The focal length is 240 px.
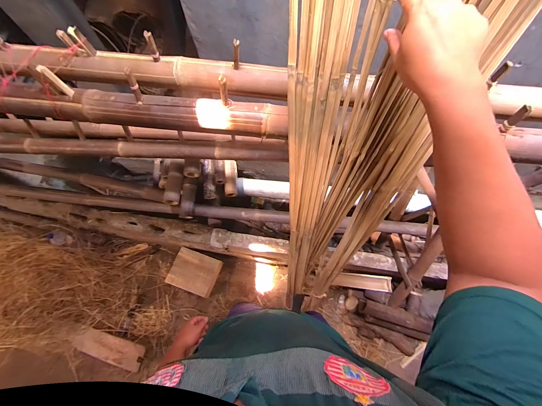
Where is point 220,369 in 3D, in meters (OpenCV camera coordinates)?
(-0.060, 0.197, 0.286)

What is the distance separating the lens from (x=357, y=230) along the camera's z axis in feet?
2.27

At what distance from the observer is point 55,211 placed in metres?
1.50

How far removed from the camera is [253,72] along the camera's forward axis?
1.791 ft

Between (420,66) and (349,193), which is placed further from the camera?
(349,193)

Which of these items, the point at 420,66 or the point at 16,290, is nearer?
the point at 420,66

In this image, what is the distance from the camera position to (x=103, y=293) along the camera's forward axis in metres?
1.47

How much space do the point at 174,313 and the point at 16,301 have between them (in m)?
0.80

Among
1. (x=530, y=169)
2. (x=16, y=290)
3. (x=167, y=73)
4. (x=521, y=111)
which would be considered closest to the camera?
(x=521, y=111)

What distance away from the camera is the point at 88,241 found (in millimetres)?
1504

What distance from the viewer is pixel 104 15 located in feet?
5.09

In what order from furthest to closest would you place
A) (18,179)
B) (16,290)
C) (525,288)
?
(18,179) > (16,290) > (525,288)

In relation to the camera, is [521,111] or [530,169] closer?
[521,111]

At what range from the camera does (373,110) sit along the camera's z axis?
0.43m

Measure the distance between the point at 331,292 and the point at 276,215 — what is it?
2.001ft

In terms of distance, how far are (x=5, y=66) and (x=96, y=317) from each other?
136.6 centimetres

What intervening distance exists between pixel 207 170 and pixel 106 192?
124.8 centimetres

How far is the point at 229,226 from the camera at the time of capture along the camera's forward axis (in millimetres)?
1722

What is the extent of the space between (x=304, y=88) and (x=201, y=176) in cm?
103.8

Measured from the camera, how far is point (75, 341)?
4.471ft

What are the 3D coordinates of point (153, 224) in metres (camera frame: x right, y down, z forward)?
(-0.703, 0.128, 1.438)

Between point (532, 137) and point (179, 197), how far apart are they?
1.27 m

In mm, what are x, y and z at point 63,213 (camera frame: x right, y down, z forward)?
(-1326, 69, 1538)
